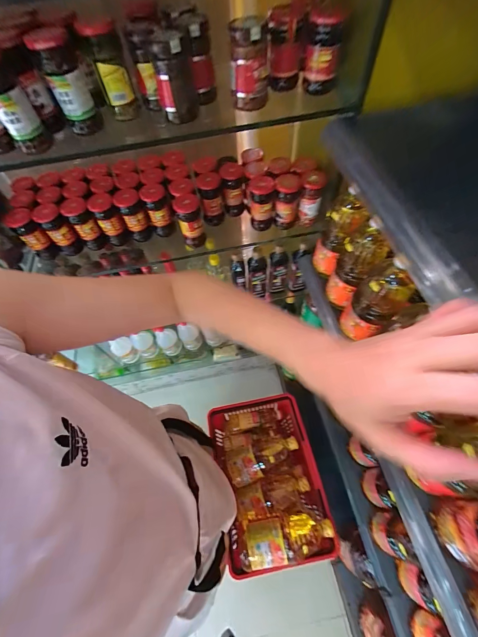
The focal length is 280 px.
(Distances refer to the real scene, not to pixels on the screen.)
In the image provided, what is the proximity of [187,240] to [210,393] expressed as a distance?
1.25m

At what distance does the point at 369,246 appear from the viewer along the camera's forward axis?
60.7cm

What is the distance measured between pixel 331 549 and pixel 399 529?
0.21 m

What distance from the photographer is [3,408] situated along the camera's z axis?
217mm

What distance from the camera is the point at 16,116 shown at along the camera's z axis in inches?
18.03

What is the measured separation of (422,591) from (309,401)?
2.651 feet

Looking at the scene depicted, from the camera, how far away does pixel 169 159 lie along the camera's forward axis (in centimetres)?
81.0

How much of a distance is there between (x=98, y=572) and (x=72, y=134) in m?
0.68

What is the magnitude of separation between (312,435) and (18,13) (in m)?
1.65

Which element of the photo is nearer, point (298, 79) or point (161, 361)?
point (298, 79)

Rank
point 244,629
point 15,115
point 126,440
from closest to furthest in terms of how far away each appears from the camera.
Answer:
point 126,440 < point 15,115 < point 244,629

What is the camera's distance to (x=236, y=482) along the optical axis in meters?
0.93

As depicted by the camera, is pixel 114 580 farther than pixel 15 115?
No

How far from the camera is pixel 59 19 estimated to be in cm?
43.6

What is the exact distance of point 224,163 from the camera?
792 millimetres

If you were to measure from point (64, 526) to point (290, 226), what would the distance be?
2.679ft

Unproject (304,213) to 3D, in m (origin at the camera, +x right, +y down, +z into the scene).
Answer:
(0.187, -0.302, 0.800)

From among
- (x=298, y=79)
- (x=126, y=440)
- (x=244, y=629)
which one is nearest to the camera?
(x=126, y=440)

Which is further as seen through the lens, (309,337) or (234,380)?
(234,380)

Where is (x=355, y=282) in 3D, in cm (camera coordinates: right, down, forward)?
(28.2, -8.6, 67.6)

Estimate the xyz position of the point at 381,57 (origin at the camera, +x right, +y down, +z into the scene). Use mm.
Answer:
(314, -577, 617)

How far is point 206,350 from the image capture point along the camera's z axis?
4.724 feet

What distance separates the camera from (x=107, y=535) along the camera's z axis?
0.25 metres
